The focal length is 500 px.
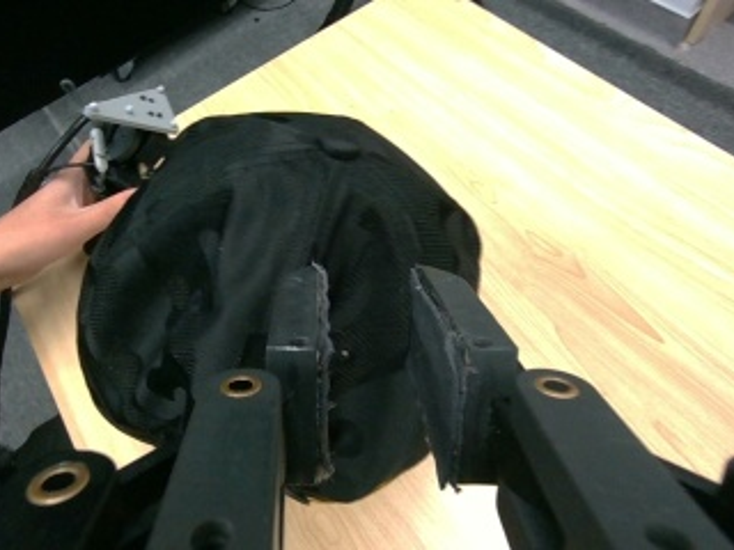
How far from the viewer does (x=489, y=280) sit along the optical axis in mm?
425

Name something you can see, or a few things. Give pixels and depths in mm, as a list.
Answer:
- cap (219, 264): 155 mm

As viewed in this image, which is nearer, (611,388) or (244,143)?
(244,143)

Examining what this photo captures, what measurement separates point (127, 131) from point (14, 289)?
0.715 feet

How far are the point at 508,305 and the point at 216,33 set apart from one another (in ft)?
5.343

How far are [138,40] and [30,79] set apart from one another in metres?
0.342

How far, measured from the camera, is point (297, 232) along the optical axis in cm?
15.6

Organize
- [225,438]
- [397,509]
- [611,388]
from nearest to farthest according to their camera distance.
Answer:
1. [225,438]
2. [397,509]
3. [611,388]

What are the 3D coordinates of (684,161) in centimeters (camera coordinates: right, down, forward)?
(28.4, -10.2, 47.1)

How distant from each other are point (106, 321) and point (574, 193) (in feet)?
1.351

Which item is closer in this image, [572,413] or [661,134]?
[572,413]

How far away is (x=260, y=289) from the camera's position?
0.498ft

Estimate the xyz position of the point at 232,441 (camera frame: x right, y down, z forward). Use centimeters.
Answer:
(-1.6, 2.0, 5.9)

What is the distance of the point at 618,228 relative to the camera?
1.448 feet

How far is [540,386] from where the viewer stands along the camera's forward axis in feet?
0.239

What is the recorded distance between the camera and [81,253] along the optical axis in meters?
0.467

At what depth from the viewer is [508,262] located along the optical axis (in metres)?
0.432

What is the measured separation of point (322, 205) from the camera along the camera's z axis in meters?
0.160
